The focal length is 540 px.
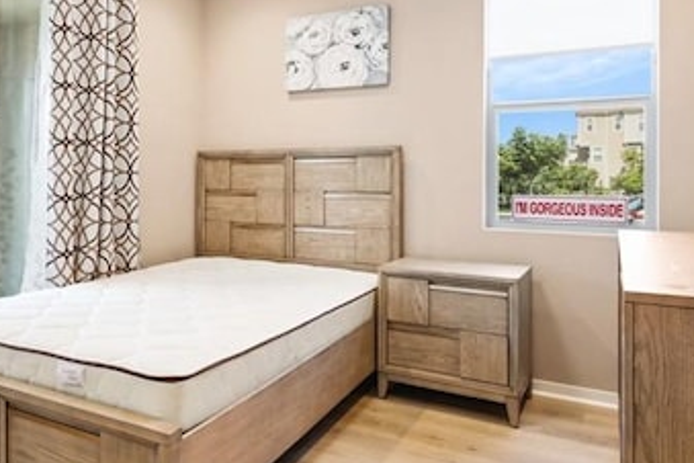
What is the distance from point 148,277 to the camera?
9.94 feet

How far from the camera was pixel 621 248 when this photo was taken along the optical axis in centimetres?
208

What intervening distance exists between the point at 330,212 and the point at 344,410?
3.98ft

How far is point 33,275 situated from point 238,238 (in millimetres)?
1369

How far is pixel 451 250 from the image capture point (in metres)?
3.27

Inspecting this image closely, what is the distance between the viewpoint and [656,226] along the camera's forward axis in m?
2.89

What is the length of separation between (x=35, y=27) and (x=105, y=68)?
437mm

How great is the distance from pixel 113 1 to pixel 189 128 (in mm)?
1073

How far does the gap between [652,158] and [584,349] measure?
104 centimetres

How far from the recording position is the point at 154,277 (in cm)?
303

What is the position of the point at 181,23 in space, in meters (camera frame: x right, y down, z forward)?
(-1.21, -1.51, 3.73)

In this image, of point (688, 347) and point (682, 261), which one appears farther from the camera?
point (682, 261)

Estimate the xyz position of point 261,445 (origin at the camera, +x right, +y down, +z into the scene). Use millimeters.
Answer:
(-319, 752, 1985)

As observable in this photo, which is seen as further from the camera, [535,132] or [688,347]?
[535,132]

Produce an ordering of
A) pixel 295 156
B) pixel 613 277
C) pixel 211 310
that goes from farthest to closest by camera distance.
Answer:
pixel 295 156 → pixel 613 277 → pixel 211 310

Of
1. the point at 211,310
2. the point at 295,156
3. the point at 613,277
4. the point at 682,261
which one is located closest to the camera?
the point at 682,261

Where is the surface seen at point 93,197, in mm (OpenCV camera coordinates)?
(-1462, -199, 2979)

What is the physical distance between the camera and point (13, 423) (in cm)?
179

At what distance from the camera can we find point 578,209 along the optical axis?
10.0ft

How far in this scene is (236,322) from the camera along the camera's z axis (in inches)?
85.4

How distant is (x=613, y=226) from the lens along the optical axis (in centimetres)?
301

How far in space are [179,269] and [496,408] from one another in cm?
195
